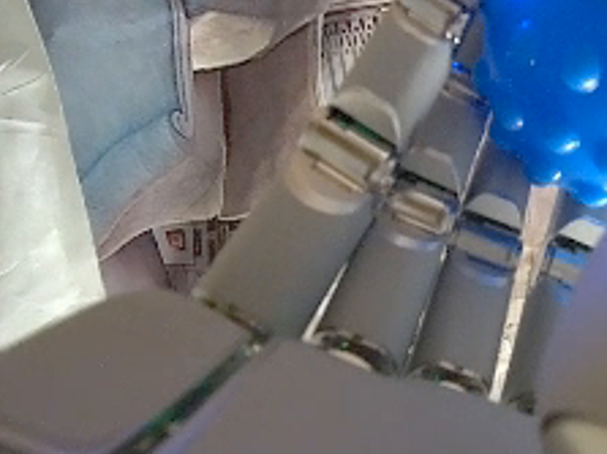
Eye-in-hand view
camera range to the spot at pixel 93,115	0.71 metres.
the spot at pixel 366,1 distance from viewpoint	0.61 metres.
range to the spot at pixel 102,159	0.73 metres.
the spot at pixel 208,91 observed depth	0.75 metres.
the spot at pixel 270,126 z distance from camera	0.71 metres.
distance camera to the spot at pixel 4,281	0.75 metres.
